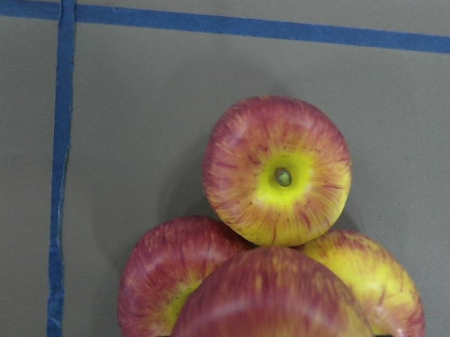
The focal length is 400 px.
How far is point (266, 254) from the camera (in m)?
0.142
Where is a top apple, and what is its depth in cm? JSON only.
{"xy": [278, 165], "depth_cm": 16.1}
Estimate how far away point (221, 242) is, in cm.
17.0
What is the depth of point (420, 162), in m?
0.220
